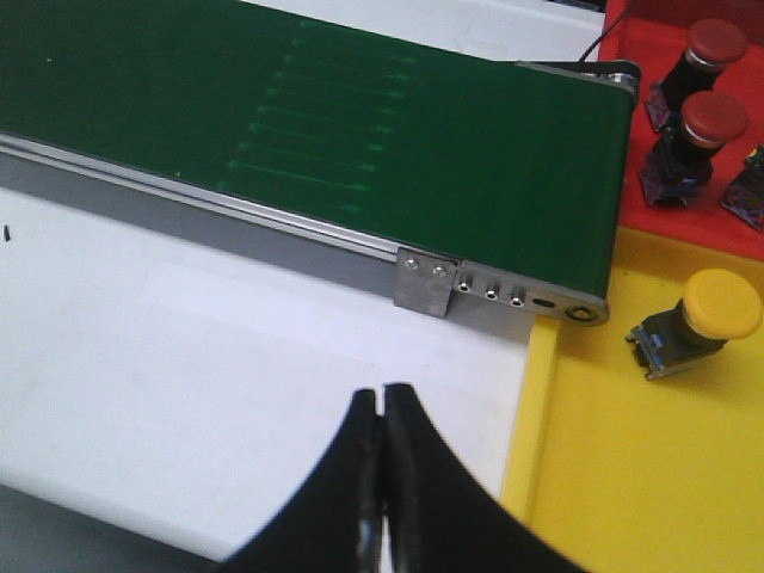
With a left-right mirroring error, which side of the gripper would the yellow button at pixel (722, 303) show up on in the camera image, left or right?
Left
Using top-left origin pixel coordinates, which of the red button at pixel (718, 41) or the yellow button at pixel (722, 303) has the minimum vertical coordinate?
The red button
